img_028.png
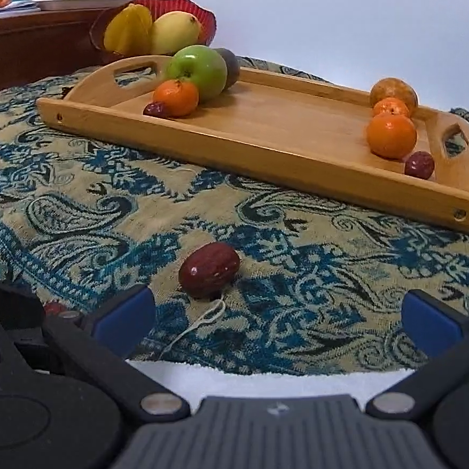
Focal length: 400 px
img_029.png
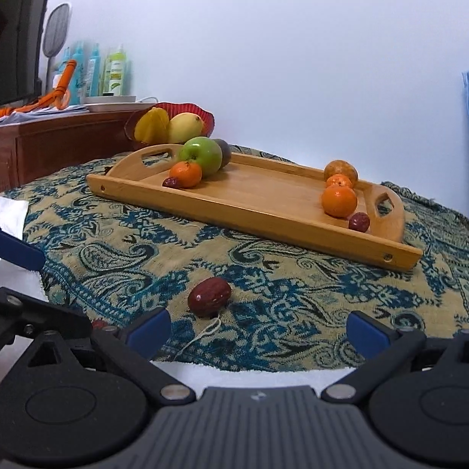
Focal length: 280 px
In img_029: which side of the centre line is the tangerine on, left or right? right
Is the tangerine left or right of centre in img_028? right
